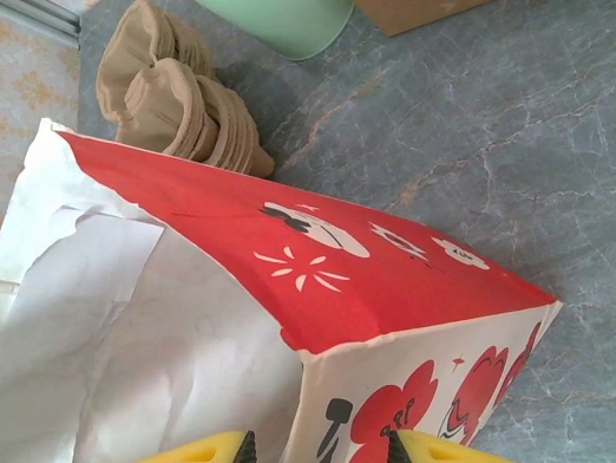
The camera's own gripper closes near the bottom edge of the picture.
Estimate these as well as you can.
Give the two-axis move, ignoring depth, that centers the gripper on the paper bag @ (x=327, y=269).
0.002m to the right and 0.022m up

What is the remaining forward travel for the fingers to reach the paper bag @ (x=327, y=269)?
Approx. 0.040m

